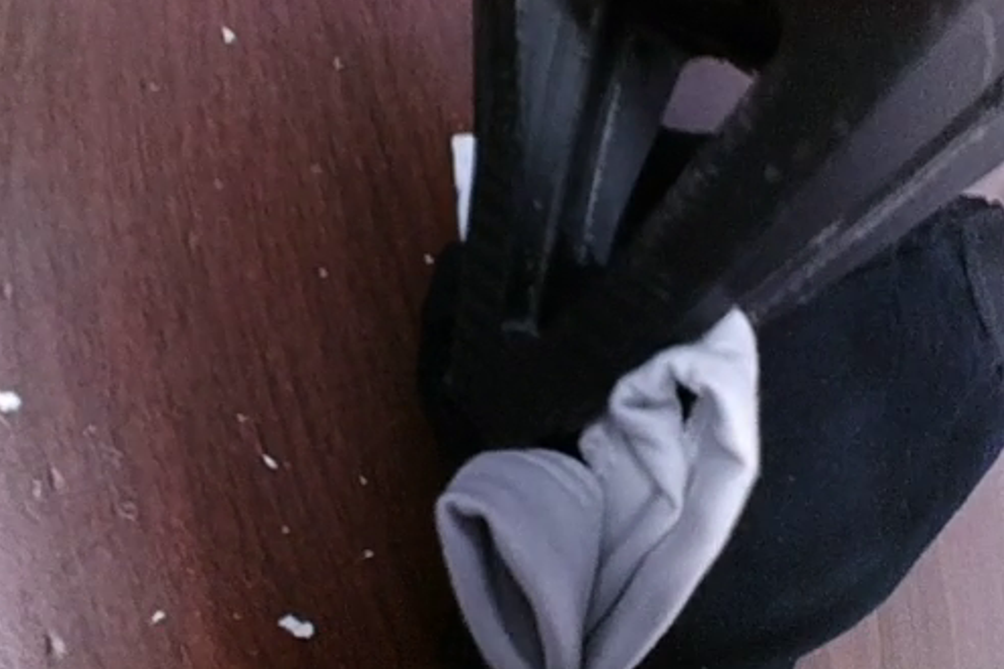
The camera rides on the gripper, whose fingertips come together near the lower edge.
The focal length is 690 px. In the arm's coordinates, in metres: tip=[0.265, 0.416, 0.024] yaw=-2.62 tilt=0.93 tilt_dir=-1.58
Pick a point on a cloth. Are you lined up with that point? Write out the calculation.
Cloth: pixel (575, 558)
Spot straight below the gripper: (520, 629)
Offset right in the image: about -0.014 m, ignoring height (the point only appears right of the landing spot because of the viewpoint)
Offset up in the image: about 0.014 m
Image right, in the arm's axes = (cos(yaw), sin(yaw)) = (cos(-2.62), sin(-2.62)) = (-0.867, -0.498)
Image up, in the arm's axes = (-sin(yaw), cos(yaw)) = (0.498, -0.867)
Move = offset right * image right + offset up * image up = -0.014 * (-0.867, -0.498) + 0.014 * (0.498, -0.867) = (0.019, -0.005) m
New position = tip + move = (0.265, 0.416) + (0.019, -0.005) = (0.284, 0.411) m
Distance to move = sqrt(0.019^2 + (-0.005)^2) = 0.01965 m
Lined up (within 0.02 m)? 0.01965 < 0.02, so yes
